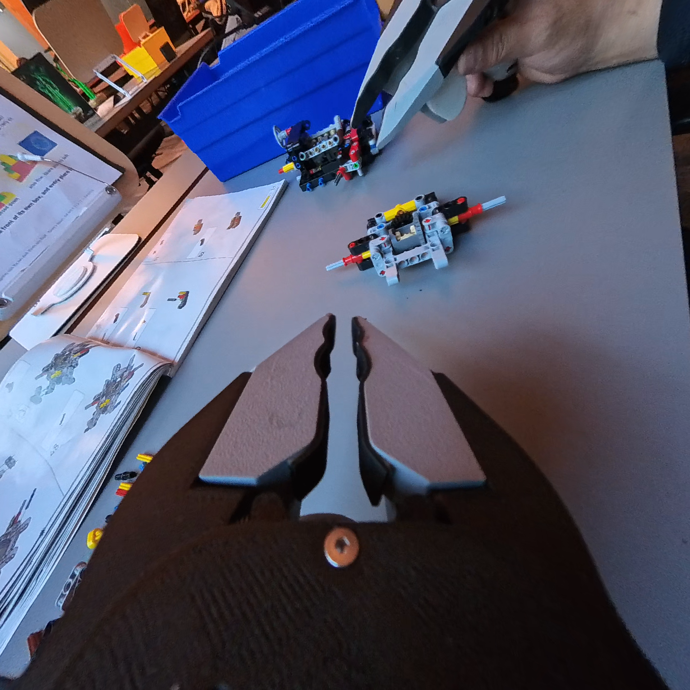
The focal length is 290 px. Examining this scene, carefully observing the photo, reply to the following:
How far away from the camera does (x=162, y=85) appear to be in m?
1.500

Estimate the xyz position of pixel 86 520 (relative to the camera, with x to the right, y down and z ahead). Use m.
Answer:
(-0.192, 0.130, 0.214)

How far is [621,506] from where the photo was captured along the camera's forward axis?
115 mm

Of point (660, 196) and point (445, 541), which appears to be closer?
point (445, 541)

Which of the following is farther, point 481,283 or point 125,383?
point 125,383

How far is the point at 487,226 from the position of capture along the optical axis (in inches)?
8.35

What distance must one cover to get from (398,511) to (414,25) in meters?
0.334

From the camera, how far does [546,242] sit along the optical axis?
187 mm

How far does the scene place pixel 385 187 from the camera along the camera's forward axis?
28.5 cm

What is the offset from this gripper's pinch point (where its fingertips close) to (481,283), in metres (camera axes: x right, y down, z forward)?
(0.090, -0.026, 0.038)

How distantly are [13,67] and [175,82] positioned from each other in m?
6.123

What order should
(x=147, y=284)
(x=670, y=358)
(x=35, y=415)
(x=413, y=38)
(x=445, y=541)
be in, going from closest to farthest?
(x=445, y=541)
(x=670, y=358)
(x=413, y=38)
(x=35, y=415)
(x=147, y=284)

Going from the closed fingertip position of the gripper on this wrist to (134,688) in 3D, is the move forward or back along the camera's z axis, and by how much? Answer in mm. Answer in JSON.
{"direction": "back", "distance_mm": 115}

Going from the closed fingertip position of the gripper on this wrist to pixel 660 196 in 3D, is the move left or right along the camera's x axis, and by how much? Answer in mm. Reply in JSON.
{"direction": "right", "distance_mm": 189}

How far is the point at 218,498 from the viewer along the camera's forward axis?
6.1 centimetres

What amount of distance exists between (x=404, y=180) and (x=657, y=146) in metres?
0.175

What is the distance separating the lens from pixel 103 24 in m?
1.349

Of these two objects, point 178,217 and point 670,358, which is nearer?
point 670,358

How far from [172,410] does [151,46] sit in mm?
2456

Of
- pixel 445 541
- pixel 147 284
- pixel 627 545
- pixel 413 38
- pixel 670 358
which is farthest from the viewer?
pixel 147 284

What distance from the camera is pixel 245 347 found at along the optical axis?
245 millimetres

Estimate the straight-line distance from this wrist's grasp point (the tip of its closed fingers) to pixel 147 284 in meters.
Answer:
0.327

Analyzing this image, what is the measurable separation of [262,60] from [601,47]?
12.75 inches

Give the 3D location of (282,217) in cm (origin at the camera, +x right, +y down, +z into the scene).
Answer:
(-7.2, -14.6, 33.2)

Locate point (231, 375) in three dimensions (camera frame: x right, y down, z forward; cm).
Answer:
(-9.2, 2.4, 23.5)

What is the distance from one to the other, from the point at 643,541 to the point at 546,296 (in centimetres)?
11.9

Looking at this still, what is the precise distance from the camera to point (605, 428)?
129 millimetres
